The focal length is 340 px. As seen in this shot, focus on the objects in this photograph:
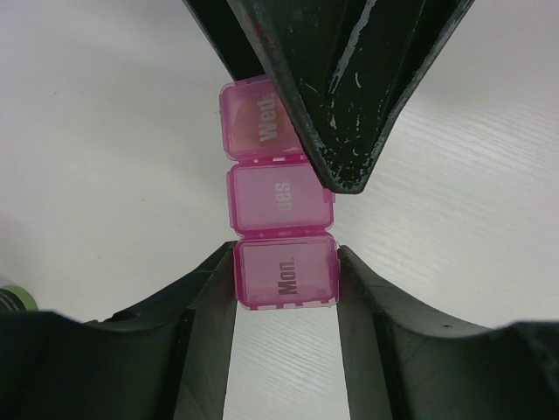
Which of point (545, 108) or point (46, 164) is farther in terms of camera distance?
point (46, 164)

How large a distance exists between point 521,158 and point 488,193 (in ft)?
0.10

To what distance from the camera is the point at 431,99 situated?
0.735ft

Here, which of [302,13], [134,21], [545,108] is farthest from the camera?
[134,21]

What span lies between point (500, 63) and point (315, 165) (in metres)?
0.19

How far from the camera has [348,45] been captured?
8.0 cm

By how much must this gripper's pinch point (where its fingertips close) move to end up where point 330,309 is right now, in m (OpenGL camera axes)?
(0.032, -0.051, -0.094)

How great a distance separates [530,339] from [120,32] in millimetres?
301

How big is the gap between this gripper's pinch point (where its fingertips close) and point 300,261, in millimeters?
23

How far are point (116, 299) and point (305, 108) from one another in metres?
0.25

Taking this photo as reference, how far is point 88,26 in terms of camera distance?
256mm

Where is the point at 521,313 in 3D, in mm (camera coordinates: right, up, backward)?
(158, -68, -224)

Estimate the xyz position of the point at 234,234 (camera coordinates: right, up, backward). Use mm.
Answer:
(-36, -17, -250)

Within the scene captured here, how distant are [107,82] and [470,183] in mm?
271

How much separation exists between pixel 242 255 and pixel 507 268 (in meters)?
0.19

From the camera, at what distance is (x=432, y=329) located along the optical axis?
0.209ft

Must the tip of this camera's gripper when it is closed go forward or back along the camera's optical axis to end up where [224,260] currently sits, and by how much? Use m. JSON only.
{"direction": "back", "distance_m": 0.028}

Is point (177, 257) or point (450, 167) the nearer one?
point (450, 167)

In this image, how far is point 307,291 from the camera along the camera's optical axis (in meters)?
0.13

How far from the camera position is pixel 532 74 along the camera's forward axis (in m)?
0.21

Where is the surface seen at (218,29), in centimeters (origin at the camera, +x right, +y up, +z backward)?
(-2.5, 6.9, -12.8)

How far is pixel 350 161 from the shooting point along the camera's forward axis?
0.10 metres

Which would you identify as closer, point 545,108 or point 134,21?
point 545,108

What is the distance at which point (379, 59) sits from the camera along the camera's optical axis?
8.5cm

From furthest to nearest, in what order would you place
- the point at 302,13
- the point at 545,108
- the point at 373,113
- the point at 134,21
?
1. the point at 134,21
2. the point at 545,108
3. the point at 373,113
4. the point at 302,13

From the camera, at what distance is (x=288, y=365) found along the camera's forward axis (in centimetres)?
25.0

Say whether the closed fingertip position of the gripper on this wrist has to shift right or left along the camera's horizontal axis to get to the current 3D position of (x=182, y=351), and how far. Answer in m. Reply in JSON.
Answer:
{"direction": "left", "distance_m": 0.022}
